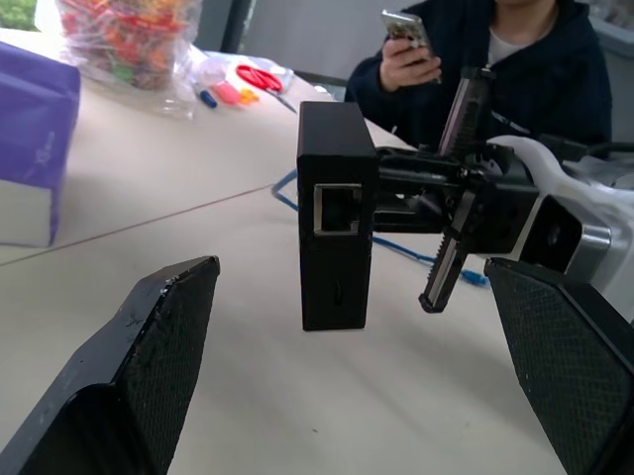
Could you estimate how far the point at (313, 290) is from the camera (cm)? Digits only.
13.4

Tell me if the point at (492, 36) is farther away than the point at (14, 51).
Yes

Is the point at (420, 60) less than 100 centimetres out from the lens?
Yes

